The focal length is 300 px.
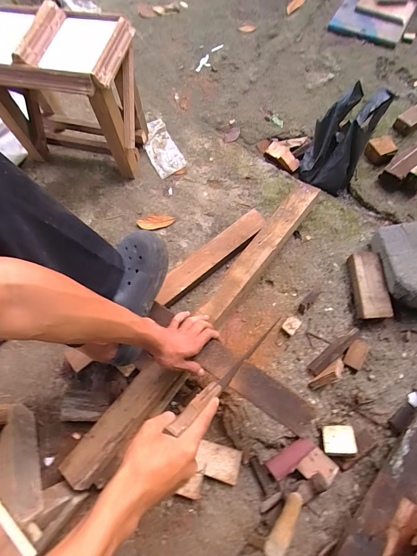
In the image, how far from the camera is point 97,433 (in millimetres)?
570

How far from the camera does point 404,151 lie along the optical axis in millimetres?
840

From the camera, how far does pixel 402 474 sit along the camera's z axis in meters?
0.52

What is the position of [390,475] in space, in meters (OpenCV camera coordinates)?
(0.318, 0.345, 0.520)

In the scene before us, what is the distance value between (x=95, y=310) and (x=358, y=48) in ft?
4.27

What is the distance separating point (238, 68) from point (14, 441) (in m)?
1.27

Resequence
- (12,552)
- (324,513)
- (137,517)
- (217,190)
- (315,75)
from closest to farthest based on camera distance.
(137,517), (12,552), (324,513), (217,190), (315,75)

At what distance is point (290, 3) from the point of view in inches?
48.75

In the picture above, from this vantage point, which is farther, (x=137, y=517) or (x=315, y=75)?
(x=315, y=75)

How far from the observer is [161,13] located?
4.199ft

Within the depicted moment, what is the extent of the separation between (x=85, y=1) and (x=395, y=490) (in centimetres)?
220.0

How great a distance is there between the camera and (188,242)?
0.80 metres

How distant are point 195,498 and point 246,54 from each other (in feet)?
4.46

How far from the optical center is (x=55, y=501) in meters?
0.52

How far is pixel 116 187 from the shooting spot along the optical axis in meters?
0.89

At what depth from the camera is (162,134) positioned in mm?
960

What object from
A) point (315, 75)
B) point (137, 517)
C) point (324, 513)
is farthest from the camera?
point (315, 75)

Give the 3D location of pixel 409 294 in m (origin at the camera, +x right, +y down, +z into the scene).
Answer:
(0.424, 0.034, 0.630)

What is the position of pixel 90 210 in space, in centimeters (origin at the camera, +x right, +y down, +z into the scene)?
(-33.9, -19.3, 85.3)

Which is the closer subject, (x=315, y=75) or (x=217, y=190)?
(x=217, y=190)

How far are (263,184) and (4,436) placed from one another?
2.749 ft

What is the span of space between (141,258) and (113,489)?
0.36 m

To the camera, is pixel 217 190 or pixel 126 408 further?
pixel 217 190
